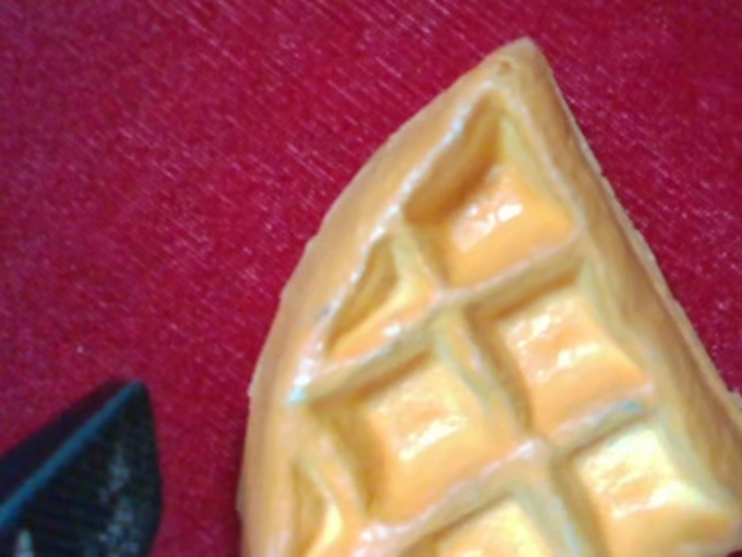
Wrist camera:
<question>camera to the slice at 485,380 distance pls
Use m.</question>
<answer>0.118</answer>
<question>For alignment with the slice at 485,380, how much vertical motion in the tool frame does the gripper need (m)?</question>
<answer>up by 0.008</answer>
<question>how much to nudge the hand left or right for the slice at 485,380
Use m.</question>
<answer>left by 0.002</answer>
